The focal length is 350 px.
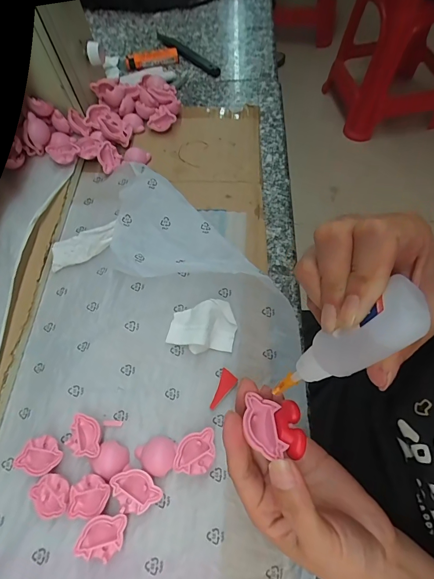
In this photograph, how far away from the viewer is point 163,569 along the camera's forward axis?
0.238 meters

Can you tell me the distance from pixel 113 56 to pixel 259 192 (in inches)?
14.62

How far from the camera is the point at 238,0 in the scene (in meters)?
0.597

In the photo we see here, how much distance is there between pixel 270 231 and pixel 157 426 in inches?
8.77

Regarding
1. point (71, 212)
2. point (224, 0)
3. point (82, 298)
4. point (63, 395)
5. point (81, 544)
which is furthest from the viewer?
point (224, 0)

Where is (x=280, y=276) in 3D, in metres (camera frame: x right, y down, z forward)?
(0.065, -0.013, 0.349)

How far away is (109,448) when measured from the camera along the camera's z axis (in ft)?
0.888

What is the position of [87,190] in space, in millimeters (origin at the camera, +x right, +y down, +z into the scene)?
(-153, -117, 407)

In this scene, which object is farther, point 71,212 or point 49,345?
point 71,212

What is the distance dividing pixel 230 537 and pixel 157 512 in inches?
2.22

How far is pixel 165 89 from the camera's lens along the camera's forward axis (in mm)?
460

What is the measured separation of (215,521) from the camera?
250 mm

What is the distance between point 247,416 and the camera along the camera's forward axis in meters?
0.191

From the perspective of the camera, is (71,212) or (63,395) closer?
(63,395)

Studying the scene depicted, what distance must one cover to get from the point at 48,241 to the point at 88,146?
136 millimetres

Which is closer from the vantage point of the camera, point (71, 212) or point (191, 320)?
point (191, 320)

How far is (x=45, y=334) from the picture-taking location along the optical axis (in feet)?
1.057

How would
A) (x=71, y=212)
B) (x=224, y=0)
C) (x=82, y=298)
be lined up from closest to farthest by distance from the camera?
(x=82, y=298) < (x=71, y=212) < (x=224, y=0)

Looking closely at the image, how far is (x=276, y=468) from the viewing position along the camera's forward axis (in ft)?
0.587

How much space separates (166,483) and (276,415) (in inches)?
4.91

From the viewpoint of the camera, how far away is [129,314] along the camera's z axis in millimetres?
313

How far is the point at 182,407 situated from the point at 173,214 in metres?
0.176

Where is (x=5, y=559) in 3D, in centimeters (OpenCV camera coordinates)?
(-15.3, 19.6, 25.1)
